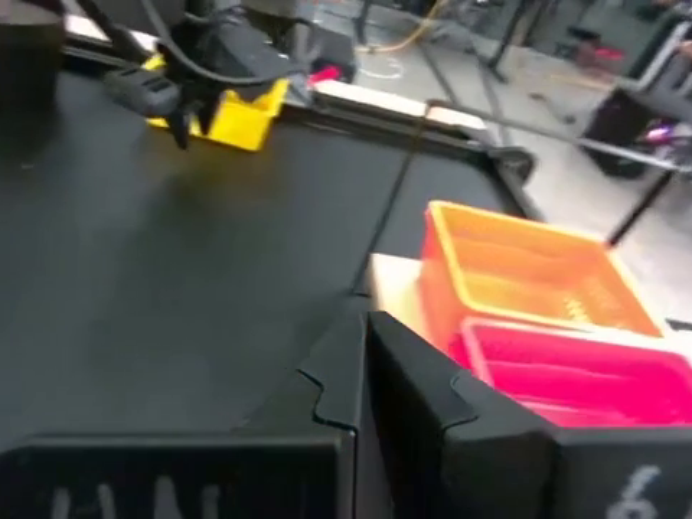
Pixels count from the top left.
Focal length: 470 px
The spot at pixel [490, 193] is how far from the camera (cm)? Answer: approx. 63.5 centimetres
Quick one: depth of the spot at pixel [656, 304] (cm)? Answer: approx. 202.3 centimetres
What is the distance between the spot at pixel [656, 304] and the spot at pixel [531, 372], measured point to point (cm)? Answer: approx. 212.5 centimetres
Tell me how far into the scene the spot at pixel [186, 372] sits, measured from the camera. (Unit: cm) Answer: approx. 31.0 centimetres
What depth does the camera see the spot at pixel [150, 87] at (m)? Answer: approx. 0.359 metres
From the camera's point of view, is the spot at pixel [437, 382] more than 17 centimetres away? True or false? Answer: false
